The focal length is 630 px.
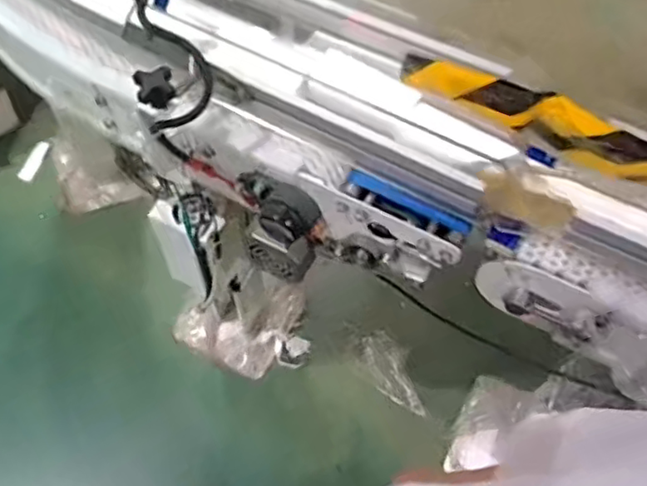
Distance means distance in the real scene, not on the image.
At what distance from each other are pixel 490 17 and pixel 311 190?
7.556 ft

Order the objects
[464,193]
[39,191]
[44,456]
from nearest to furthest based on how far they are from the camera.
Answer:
1. [464,193]
2. [44,456]
3. [39,191]

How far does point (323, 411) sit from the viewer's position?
146.9 cm

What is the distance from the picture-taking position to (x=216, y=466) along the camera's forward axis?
4.669 ft

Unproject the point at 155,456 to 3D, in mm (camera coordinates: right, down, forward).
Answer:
(-382, 484, 1439)

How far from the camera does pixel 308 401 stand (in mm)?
1474

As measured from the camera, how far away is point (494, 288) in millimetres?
748

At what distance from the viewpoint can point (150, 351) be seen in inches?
59.01

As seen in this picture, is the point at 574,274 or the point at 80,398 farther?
the point at 80,398

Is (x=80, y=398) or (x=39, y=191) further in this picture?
(x=39, y=191)

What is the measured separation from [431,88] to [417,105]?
0.04 m

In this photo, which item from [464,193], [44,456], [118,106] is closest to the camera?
[464,193]

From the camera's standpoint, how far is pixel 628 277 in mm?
688

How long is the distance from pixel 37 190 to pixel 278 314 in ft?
2.39

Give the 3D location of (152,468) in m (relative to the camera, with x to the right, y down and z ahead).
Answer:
(-0.386, 0.510, 1.432)

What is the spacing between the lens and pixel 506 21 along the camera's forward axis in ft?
8.80

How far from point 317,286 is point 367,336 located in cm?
17.2

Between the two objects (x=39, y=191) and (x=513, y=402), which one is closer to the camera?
(x=513, y=402)

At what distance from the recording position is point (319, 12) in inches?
29.80

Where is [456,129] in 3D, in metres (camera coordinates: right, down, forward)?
(0.156, -0.133, 0.744)

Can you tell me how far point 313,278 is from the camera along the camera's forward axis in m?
1.57

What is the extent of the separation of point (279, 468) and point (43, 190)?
0.94 m

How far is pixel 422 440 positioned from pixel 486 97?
0.94 meters
